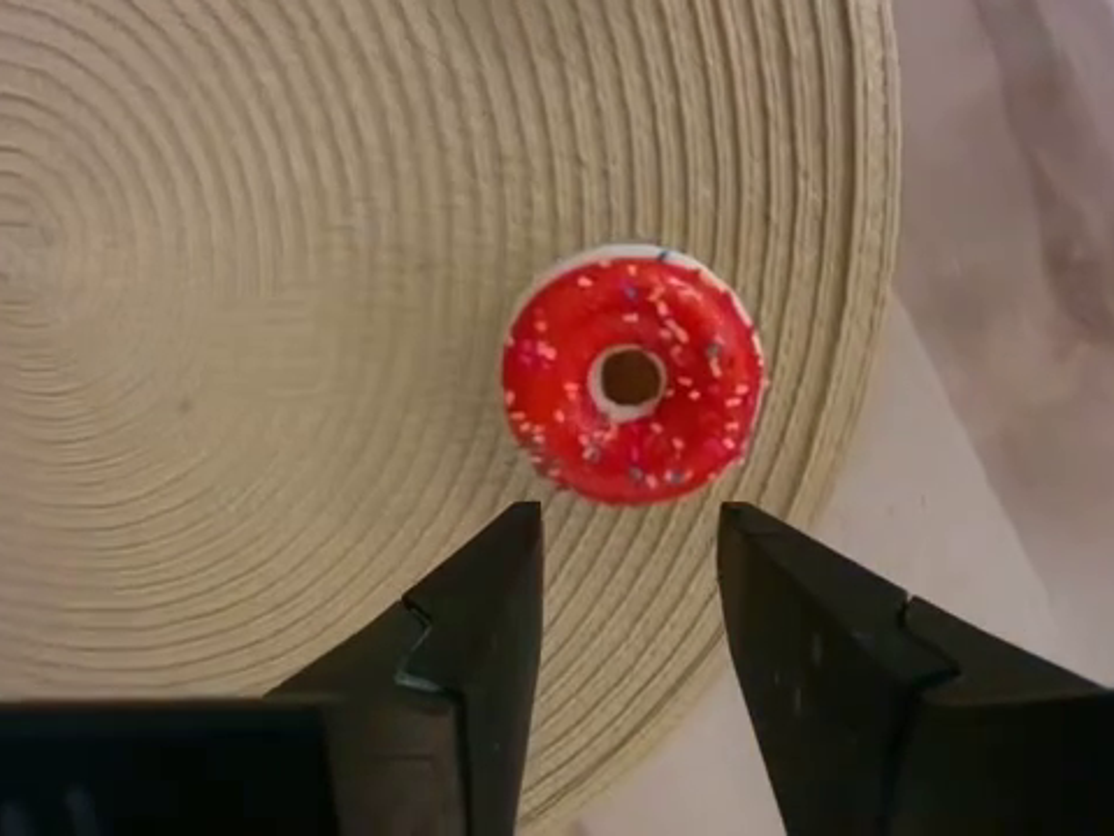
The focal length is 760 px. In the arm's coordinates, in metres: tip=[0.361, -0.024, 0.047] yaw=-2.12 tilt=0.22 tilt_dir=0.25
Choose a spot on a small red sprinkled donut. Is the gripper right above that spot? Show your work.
Small red sprinkled donut: pixel (632, 363)
Where the gripper would land: (658, 483)
Gap right in the image ≈ -0.006 m
Gap up in the image ≈ 0.022 m
Image right, in the arm's axes = (cos(yaw), sin(yaw)) = (cos(-2.12), sin(-2.12)) = (-0.522, -0.853)
Image up, in the arm's axes = (-sin(yaw), cos(yaw)) = (0.853, -0.522)
Move = gap right × image right + gap up × image up = -0.006 × (-0.522, -0.853) + 0.022 × (0.853, -0.522) = (0.022, -0.006) m
Goal = tip + move = (0.361, -0.024) + (0.022, -0.006) = (0.383, -0.030) m
Distance to move = √(0.022² + (-0.006)²) = 0.023 m
Lined up (within 0.02 m)? 0.023 ≥ 0.02, so no
